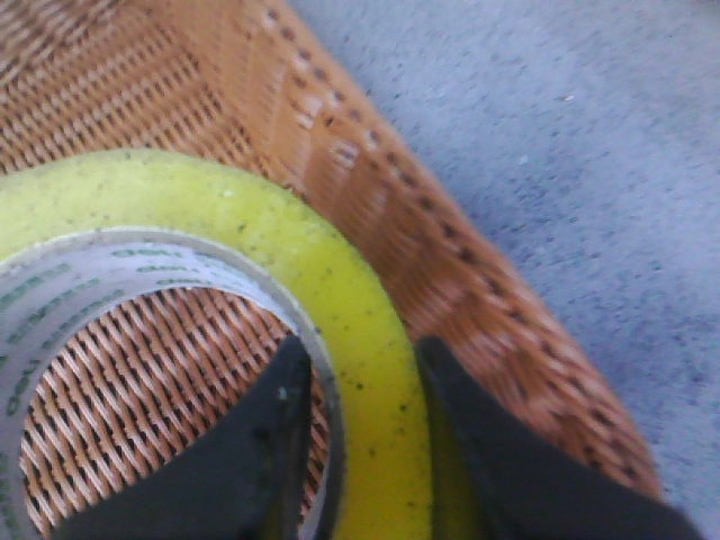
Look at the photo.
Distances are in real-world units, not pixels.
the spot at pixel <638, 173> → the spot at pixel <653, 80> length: 0.049 m
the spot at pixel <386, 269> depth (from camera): 0.214 m
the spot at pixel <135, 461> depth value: 0.218 m
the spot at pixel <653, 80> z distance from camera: 0.263 m
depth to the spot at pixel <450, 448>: 0.083 m
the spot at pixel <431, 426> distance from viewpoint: 0.096 m
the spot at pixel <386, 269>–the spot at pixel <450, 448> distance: 0.133 m
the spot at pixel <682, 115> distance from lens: 0.257 m
